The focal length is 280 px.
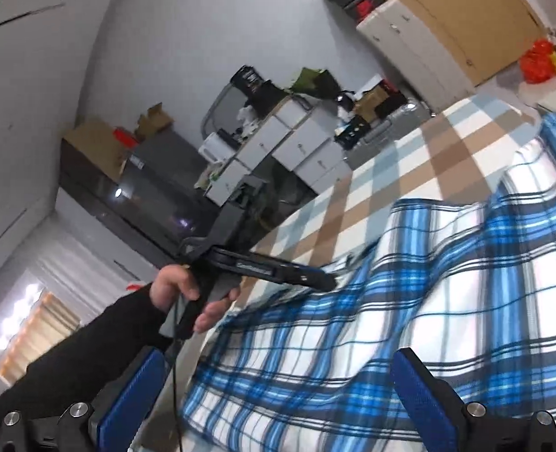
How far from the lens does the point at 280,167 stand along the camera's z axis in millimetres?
1895

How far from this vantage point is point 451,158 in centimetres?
32.2

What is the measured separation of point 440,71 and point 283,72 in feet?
3.27

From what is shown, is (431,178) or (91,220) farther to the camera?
(91,220)

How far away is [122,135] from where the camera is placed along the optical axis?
80.06 inches

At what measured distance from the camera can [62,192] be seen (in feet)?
7.70

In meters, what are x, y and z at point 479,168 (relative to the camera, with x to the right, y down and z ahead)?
(0.231, -0.076, 0.258)

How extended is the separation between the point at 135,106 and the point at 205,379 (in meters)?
2.40

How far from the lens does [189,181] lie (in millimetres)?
1975

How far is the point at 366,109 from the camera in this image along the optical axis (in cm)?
118.8

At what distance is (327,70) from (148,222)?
1.83m

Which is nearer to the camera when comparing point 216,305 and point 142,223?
point 216,305

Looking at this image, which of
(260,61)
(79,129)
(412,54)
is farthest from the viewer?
(79,129)

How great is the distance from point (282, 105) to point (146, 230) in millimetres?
1631

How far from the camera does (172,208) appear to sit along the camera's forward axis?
6.709 feet

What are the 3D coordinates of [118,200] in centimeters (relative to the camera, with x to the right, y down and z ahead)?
(-140.0, -26.8, 218.5)

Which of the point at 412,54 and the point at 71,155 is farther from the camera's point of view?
the point at 71,155

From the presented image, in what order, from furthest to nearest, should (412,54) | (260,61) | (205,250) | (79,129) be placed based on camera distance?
1. (79,129)
2. (260,61)
3. (412,54)
4. (205,250)

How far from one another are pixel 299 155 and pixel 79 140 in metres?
2.01

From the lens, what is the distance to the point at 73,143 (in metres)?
1.96

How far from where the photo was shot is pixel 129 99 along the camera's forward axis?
2020 millimetres

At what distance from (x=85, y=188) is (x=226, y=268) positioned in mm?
2668

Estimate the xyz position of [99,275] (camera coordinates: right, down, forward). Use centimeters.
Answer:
(-202.7, 48.9, 266.0)
